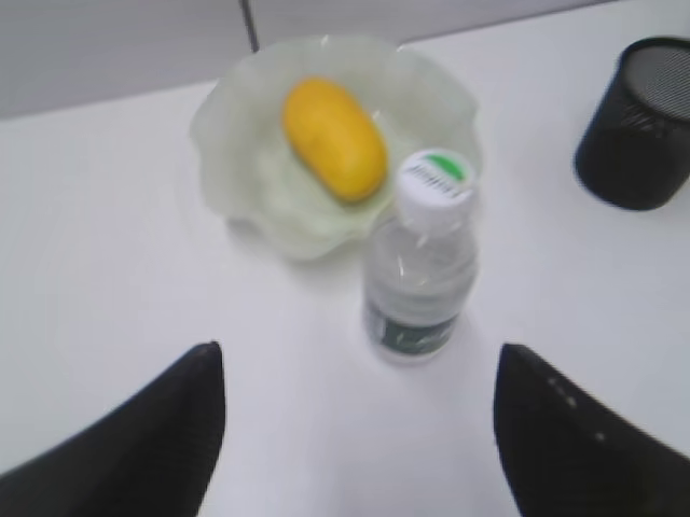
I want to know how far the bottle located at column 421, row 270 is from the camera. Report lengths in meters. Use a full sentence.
From the lens, the bottle located at column 421, row 270 is about 0.250 meters away.
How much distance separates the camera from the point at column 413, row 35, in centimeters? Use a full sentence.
The camera is separated from the point at column 413, row 35 by 50.9 centimeters.
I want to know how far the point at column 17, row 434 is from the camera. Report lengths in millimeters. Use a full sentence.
The point at column 17, row 434 is at a depth of 333 millimeters.
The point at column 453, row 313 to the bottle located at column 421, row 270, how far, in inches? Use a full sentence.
The straight-line distance between the point at column 453, row 313 and the bottle located at column 421, row 270 is 1.7 inches.
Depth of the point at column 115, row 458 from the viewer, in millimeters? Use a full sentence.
In this image, the depth of the point at column 115, row 458 is roughly 74 millimeters.
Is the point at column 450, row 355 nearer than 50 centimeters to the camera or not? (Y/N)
Y
